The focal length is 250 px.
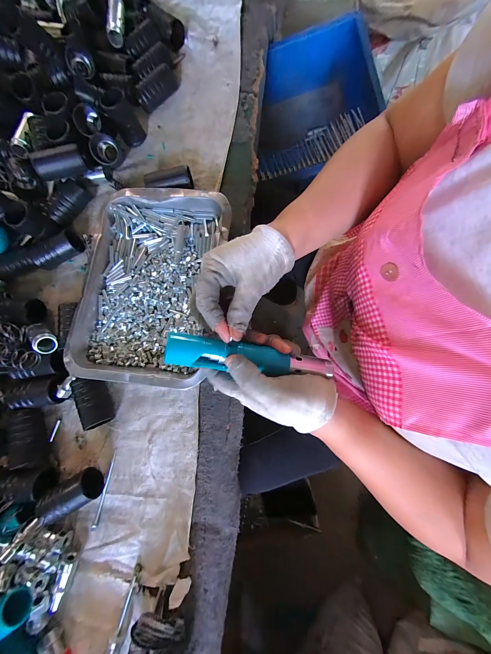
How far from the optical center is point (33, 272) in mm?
372

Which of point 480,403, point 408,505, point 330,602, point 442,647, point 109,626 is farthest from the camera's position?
point 330,602

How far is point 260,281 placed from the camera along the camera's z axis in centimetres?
22.6

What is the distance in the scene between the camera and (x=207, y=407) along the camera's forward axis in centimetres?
30.6

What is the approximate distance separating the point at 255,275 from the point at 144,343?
0.18m

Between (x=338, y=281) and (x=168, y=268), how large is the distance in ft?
0.78

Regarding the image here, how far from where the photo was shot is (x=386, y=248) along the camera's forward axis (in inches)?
8.39

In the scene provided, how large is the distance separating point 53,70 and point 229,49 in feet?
0.90

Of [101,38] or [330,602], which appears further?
[330,602]

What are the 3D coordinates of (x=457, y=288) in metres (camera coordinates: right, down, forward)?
(0.152, -0.027, 0.178)

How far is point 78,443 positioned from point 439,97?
0.53 metres

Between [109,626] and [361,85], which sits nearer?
[109,626]

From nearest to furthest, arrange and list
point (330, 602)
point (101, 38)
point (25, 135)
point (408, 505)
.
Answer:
point (408, 505) → point (25, 135) → point (101, 38) → point (330, 602)

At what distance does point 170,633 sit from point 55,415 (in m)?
0.27

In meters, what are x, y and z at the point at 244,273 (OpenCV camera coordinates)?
(-0.001, -0.048, 0.225)

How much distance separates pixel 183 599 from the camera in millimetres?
262

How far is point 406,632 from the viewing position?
2.004ft

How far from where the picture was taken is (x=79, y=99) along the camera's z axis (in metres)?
0.36

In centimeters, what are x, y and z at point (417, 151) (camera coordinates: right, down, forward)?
(17.9, -18.2, 25.8)

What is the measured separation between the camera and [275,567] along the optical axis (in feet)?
2.39

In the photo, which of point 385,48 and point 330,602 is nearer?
point 385,48

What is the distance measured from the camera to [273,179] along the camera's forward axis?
1.773ft

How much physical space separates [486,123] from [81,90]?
48.6cm
